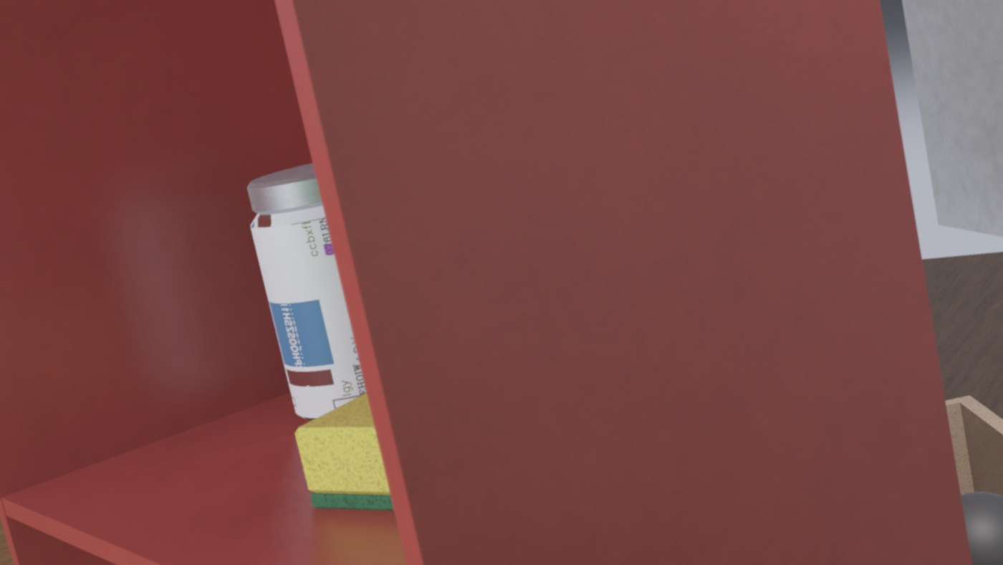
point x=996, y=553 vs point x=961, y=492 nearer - point x=996, y=553
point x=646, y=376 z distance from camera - 0.47 meters
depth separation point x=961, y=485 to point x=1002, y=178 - 4.33 meters
